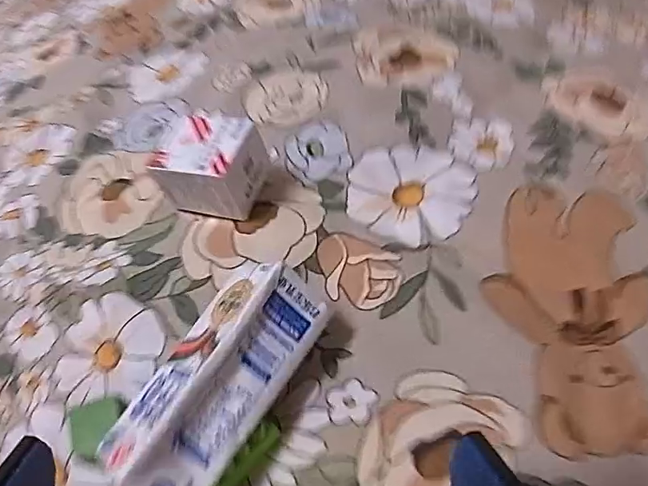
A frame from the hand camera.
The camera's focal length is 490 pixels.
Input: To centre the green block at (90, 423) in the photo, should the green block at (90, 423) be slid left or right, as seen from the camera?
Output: right
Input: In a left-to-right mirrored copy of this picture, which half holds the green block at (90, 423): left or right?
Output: right
